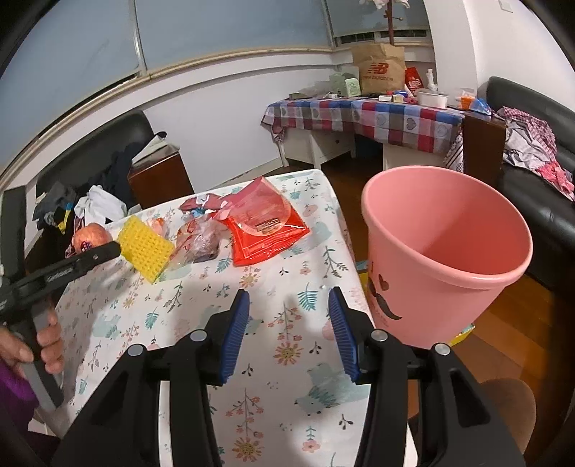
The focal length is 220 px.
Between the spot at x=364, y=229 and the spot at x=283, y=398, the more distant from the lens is the spot at x=364, y=229.
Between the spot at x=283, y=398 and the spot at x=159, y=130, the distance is 1.447 m.
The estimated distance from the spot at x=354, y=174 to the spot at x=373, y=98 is 0.569 m.
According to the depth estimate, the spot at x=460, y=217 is 0.275 m from the camera.
